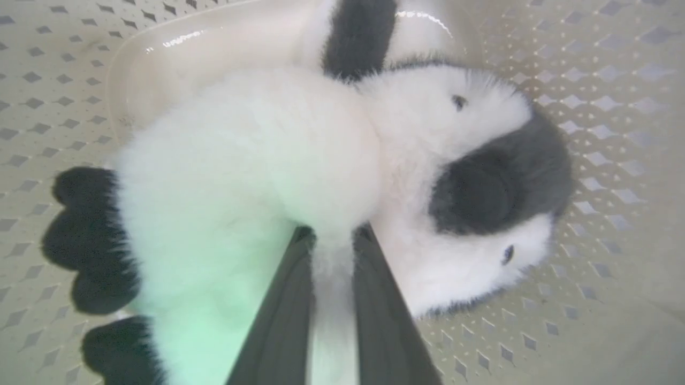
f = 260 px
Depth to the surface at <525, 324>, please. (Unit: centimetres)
About 13.9 centimetres from the camera.
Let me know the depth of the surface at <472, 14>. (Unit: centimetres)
That's 15.3 centimetres.
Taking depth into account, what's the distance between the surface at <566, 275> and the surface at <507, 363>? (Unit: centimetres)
It's about 5.5 centimetres.
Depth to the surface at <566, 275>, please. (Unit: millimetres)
About 131 millimetres.
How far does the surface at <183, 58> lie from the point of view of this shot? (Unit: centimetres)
It's roughly 17.8 centimetres from the lens.
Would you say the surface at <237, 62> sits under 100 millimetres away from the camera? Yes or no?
no
